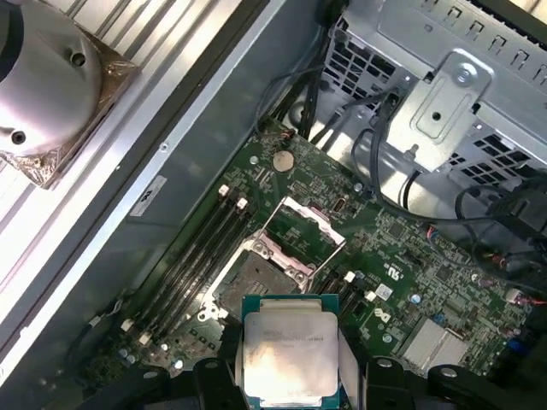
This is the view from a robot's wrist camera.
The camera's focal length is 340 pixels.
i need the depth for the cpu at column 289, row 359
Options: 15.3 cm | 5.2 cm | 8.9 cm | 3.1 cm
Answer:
15.3 cm
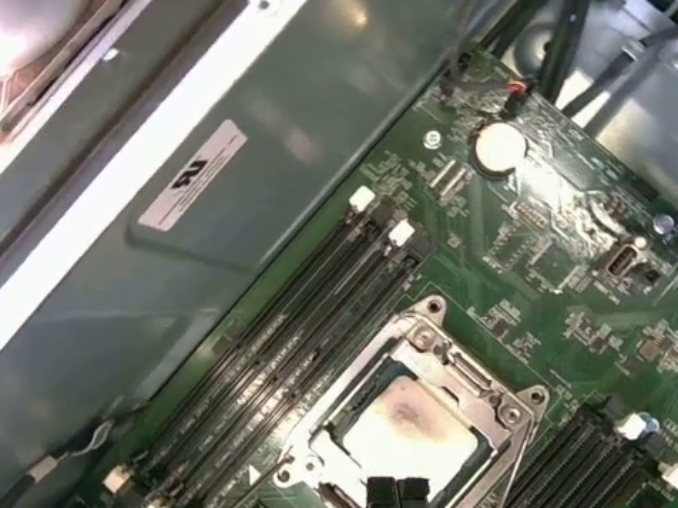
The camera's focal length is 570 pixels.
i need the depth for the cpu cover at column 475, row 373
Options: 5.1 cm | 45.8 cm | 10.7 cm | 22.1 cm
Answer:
22.1 cm
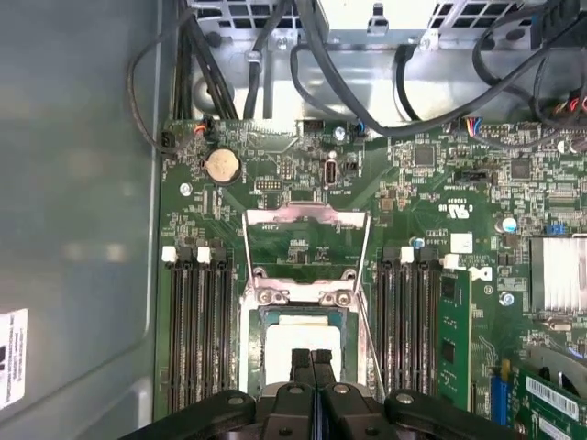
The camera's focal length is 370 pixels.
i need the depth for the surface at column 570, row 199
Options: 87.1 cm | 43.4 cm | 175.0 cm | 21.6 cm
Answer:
21.6 cm
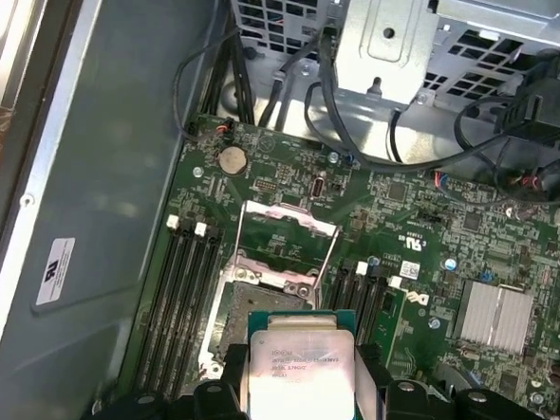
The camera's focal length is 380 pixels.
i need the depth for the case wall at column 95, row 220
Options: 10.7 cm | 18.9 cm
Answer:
18.9 cm
